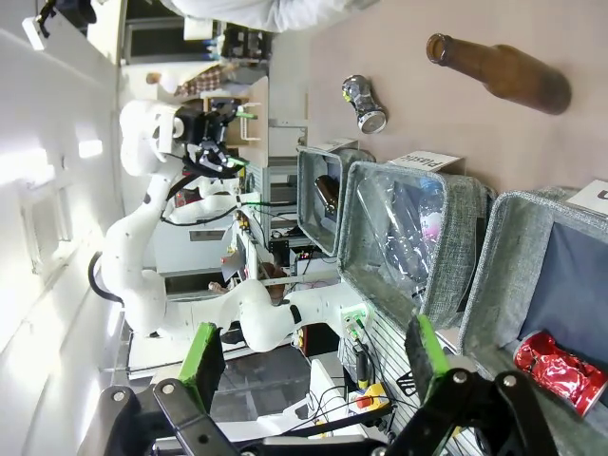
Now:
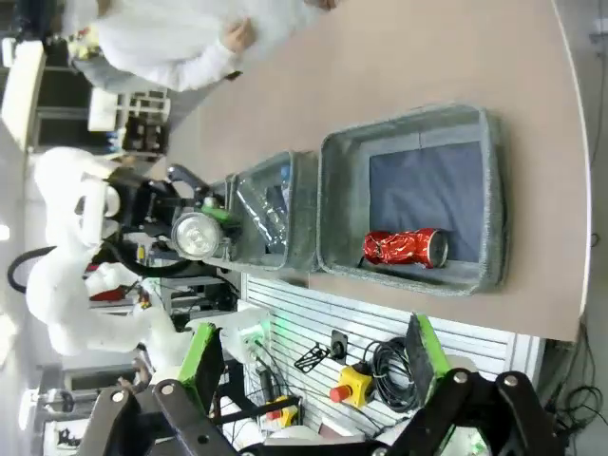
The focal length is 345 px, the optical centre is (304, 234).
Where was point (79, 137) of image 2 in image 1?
[174, 46]
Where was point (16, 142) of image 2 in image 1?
[106, 57]
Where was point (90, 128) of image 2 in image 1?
[186, 38]
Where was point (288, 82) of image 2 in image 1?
hidden
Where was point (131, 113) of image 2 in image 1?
[229, 23]
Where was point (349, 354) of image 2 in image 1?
hidden
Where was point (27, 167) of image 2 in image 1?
[120, 79]
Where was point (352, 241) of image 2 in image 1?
[502, 319]
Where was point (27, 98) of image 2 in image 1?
[114, 13]
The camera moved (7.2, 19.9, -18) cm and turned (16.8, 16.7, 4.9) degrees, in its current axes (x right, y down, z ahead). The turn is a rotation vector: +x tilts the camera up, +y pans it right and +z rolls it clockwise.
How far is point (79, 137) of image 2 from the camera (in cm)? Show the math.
In image 1: (174, 46)
Lens distortion: too large to triangulate
Depth by eye ≈ 501.4 cm
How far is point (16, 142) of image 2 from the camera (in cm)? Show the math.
In image 1: (106, 57)
Lens distortion: too large to triangulate
Depth by eye ≈ 399.1 cm
